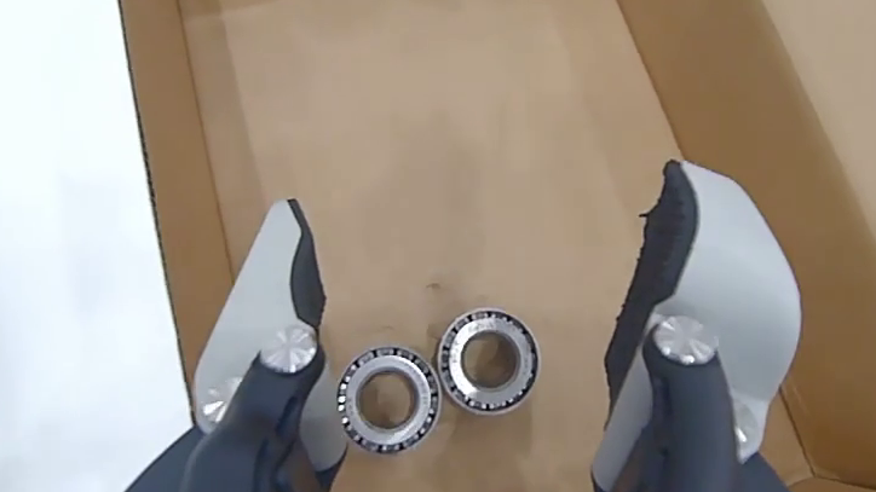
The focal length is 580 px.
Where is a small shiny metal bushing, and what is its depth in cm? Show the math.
Location: (483, 326)
Endpoints: (487, 308), (487, 412)
Span in the image = 412 - 308 = 104 px
Real span ≈ 3.7 cm
Depth = focal length · real span / span in the image = 580 · 3.7 / 104 = 20.6 cm
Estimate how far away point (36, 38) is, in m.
0.25
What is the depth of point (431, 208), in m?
0.24
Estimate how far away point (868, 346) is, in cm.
19.0
